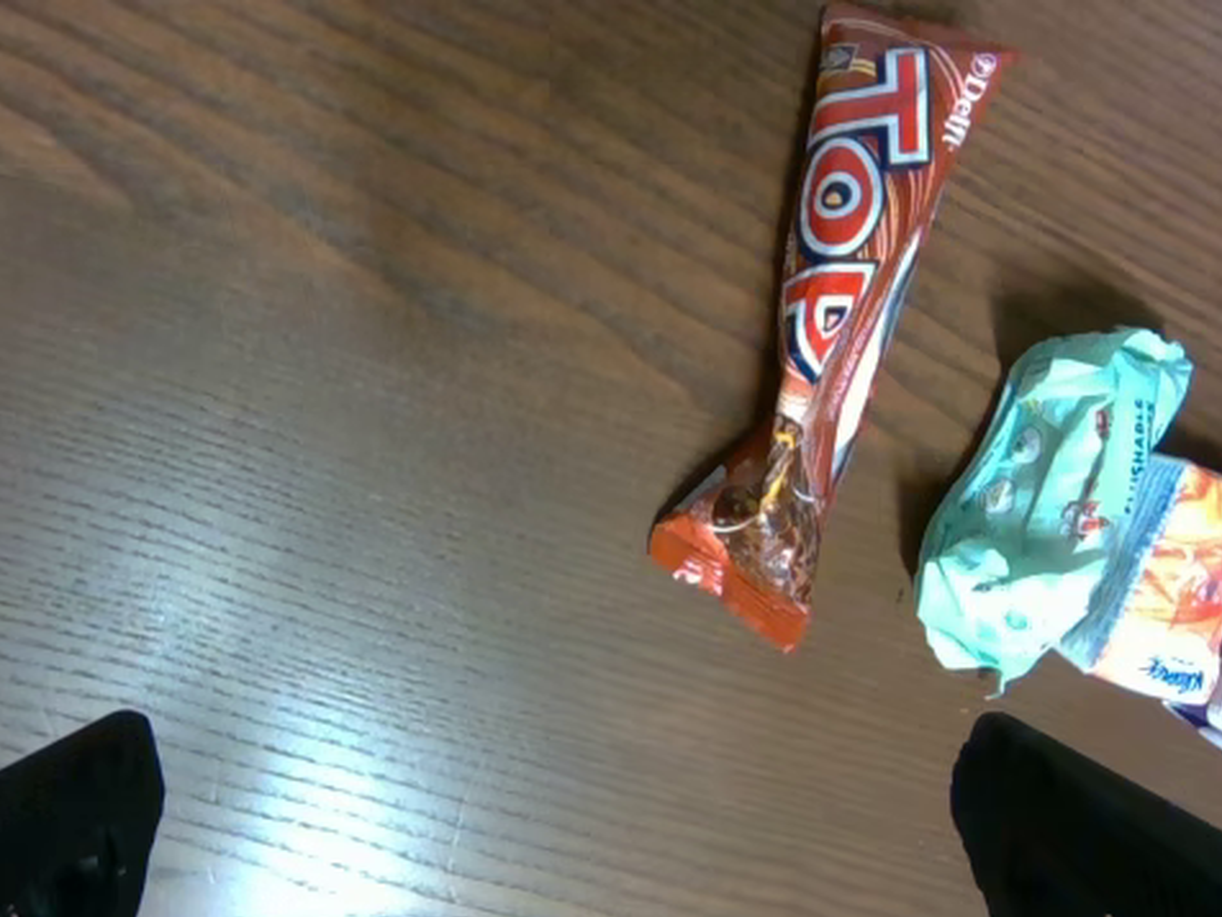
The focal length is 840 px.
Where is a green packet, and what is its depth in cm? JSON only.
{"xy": [1030, 517], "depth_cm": 24.1}
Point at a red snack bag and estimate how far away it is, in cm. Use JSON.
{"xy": [904, 75], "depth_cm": 21.0}
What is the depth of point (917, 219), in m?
0.220
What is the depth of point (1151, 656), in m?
0.255
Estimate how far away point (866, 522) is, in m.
0.267
